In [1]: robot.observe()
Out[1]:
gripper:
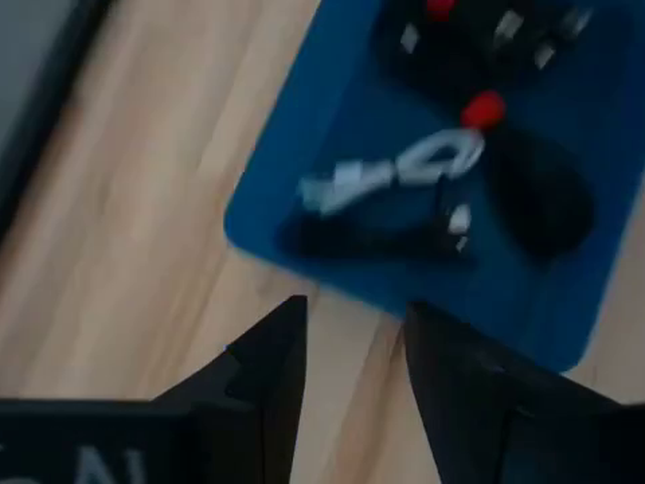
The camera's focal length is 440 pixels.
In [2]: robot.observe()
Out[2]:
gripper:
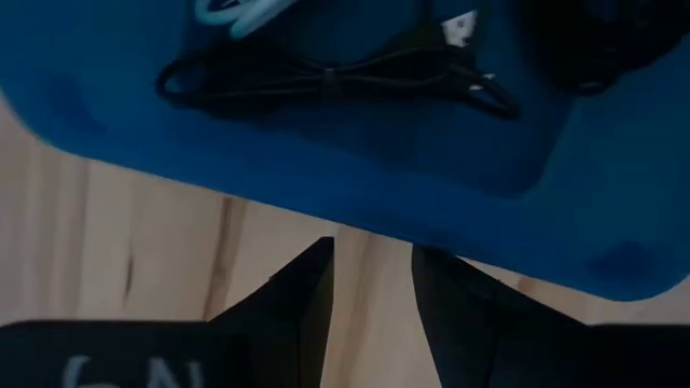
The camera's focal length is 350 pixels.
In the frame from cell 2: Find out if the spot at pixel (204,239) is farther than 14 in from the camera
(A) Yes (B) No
B
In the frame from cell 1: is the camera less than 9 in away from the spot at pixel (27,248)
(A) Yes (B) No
B
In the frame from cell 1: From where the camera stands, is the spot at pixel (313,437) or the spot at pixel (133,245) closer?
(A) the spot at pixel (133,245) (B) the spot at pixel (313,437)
B
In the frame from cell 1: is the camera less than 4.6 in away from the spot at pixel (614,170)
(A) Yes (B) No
B
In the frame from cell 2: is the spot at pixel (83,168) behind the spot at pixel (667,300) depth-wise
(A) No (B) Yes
A
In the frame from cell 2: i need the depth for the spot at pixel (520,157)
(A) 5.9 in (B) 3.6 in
A
